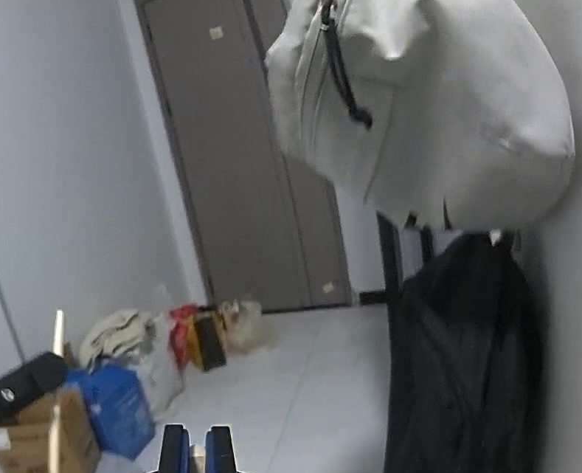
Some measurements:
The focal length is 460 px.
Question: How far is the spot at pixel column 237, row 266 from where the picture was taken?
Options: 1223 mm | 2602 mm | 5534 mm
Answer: 2602 mm

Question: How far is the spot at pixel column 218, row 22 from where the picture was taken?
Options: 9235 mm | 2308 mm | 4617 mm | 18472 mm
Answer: 2308 mm

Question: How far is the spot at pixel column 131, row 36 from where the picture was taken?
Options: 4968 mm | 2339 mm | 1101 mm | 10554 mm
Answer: 2339 mm

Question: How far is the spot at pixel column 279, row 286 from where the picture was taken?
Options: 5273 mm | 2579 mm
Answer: 2579 mm

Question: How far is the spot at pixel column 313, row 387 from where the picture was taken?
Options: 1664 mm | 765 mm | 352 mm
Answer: 1664 mm

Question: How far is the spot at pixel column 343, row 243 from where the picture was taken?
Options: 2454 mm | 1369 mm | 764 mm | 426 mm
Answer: 2454 mm

